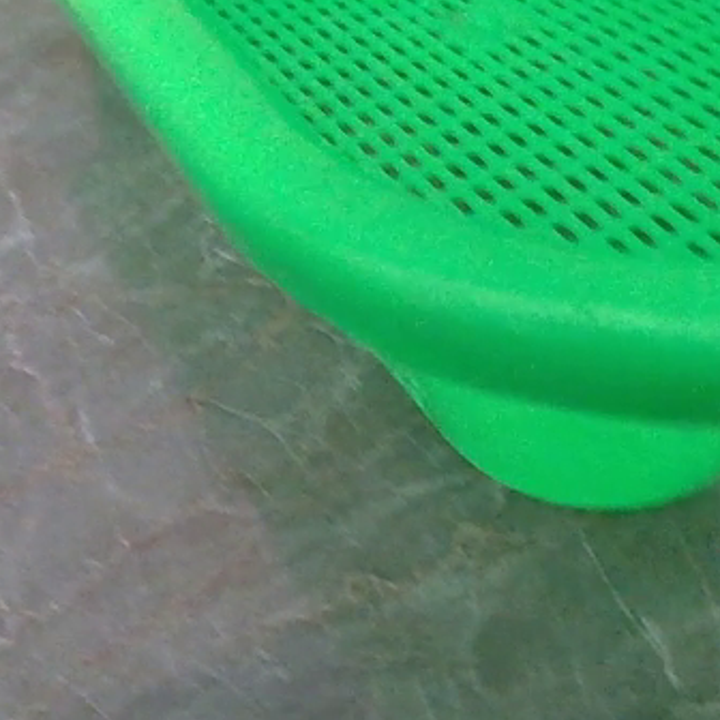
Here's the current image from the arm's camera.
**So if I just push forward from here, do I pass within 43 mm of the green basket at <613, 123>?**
No

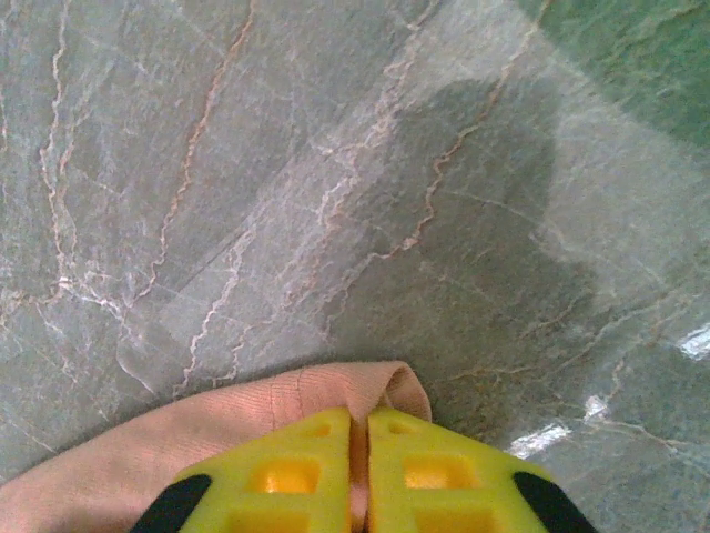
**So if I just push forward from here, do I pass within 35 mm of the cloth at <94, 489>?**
No

